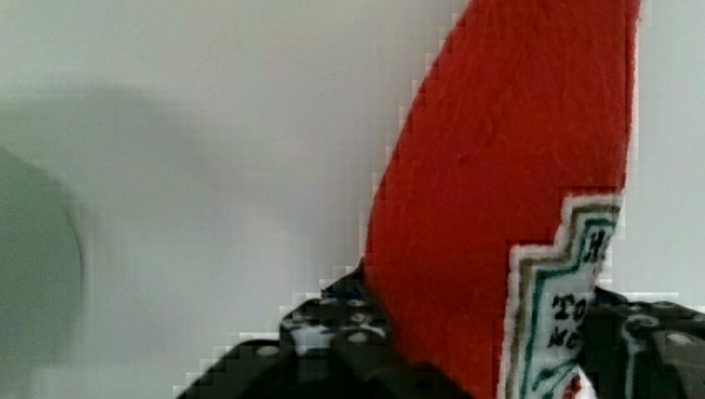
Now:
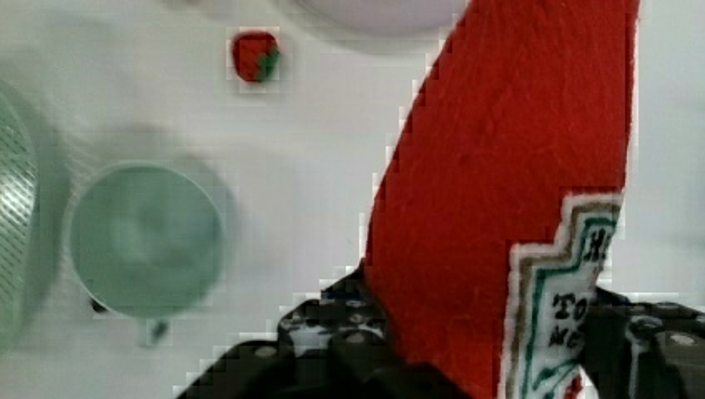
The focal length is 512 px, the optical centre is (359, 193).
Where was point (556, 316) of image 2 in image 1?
moved
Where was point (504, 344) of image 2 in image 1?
moved
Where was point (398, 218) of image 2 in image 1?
moved
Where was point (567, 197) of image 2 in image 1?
moved
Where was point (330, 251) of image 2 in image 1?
hidden
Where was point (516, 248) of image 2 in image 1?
moved
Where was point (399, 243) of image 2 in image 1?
moved
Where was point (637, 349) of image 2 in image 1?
on the gripper
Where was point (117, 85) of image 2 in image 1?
out of view
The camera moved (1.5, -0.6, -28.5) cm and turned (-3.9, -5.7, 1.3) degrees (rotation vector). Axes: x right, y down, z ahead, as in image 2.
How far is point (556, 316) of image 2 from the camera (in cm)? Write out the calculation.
Same point in image 1: it moved, so can't triangulate
Estimated depth ~ 13.2 cm
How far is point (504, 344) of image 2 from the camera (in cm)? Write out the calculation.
Same point in image 1: it moved, so can't triangulate
Estimated depth ~ 13.2 cm
